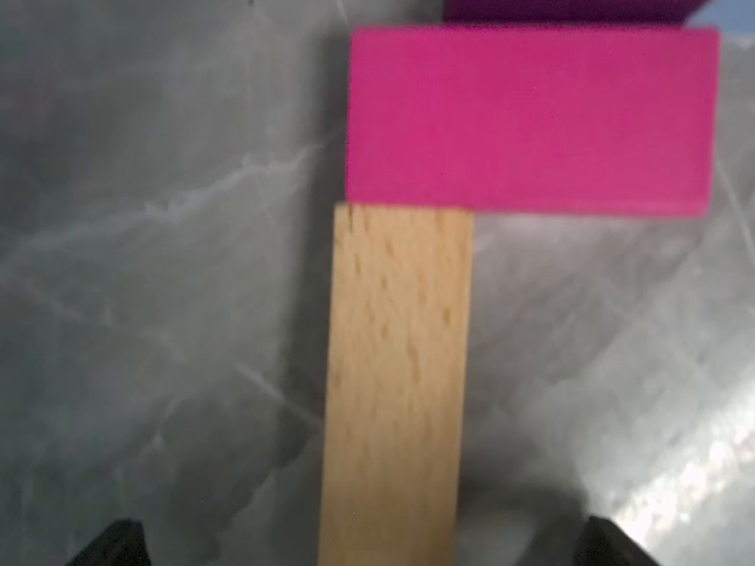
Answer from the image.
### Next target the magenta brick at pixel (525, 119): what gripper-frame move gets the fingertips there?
Right by 2.5 cm / up by 7.2 cm / forward by 2.0 cm

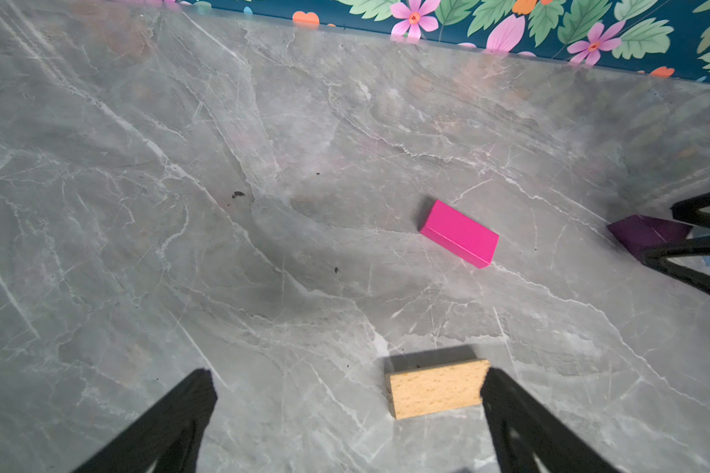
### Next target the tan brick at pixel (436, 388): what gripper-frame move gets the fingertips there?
Right by 5.6 cm / down by 9.3 cm / forward by 6.1 cm

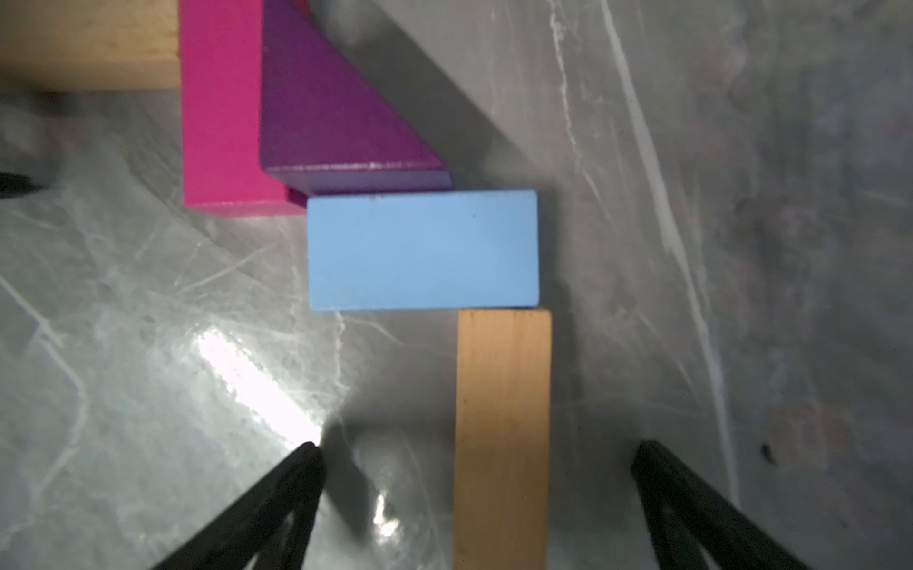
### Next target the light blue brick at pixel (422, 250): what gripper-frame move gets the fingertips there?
Left by 1.1 cm / up by 5.9 cm / forward by 1.2 cm

